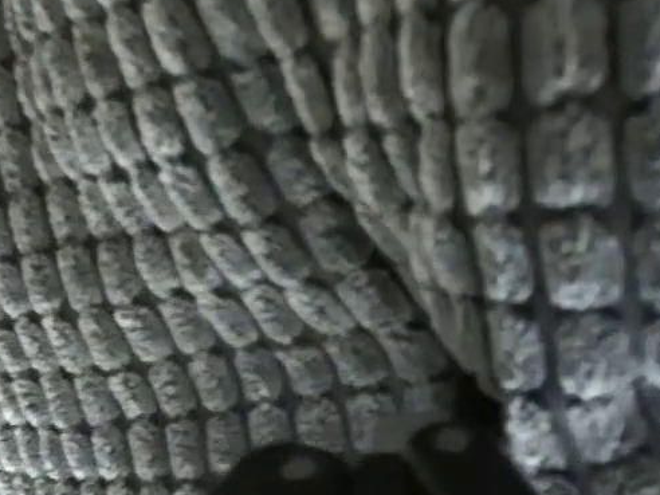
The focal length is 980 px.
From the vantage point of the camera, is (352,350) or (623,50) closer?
(623,50)

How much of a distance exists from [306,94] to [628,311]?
53 mm

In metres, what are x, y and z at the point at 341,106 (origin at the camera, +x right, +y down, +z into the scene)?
(0.002, -0.019, 0.132)

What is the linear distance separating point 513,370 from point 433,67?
3.9 centimetres

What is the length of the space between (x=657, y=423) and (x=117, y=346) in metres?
0.102

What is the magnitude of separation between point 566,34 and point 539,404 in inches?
1.84

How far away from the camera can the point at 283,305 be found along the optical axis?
0.156m

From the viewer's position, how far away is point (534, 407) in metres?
0.123

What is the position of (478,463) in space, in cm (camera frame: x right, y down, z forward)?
(1.8, 2.6, 11.7)

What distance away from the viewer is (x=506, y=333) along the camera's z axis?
121 mm

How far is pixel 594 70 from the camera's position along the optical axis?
0.107m

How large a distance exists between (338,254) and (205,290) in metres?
0.028

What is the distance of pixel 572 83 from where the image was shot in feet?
0.354

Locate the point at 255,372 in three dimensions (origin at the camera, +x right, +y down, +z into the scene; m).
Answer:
(-0.012, 0.021, 0.165)

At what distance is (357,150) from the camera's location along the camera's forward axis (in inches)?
5.19

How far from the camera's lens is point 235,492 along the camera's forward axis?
11.4cm

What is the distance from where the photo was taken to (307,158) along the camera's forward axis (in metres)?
0.144

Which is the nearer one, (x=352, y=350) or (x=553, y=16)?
(x=553, y=16)

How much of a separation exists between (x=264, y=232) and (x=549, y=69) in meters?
0.057

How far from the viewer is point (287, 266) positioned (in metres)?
0.151

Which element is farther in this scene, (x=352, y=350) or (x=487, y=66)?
(x=352, y=350)
